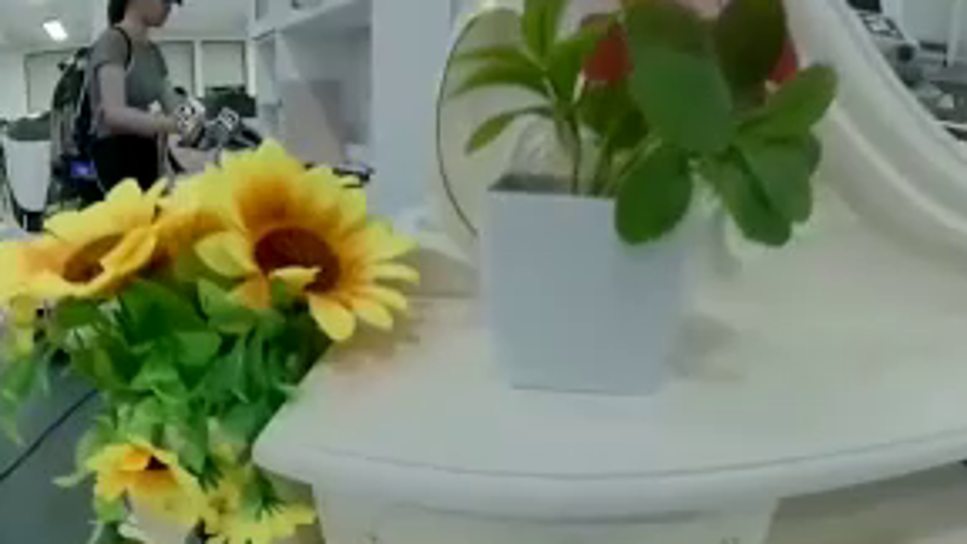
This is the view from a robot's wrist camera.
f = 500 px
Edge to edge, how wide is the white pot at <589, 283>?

Somewhere near 6.3 centimetres.

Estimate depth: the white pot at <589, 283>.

The white pot at <589, 283> sits about 15.2 centimetres away.

